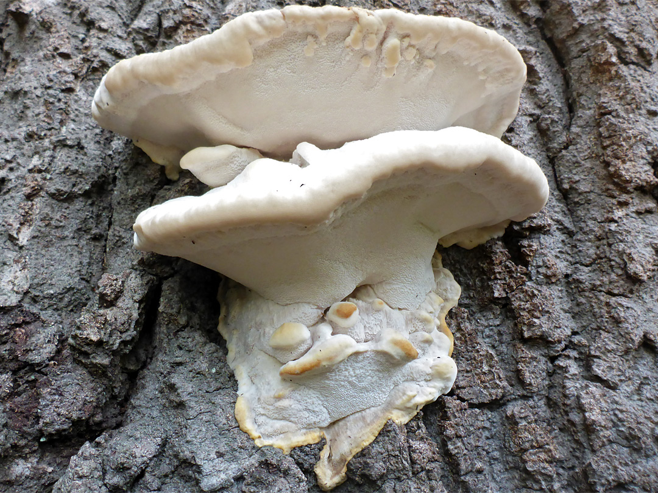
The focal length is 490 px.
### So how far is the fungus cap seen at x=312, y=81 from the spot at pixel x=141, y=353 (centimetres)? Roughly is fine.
12 cm

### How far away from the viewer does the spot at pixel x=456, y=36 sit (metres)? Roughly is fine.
0.16 m

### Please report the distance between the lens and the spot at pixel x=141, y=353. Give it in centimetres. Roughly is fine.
19 cm

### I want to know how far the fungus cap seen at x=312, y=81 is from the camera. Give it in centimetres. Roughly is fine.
16 cm

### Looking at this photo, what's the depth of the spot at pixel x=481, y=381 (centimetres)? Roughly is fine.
19 cm

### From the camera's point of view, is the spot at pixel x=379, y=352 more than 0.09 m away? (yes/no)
Yes

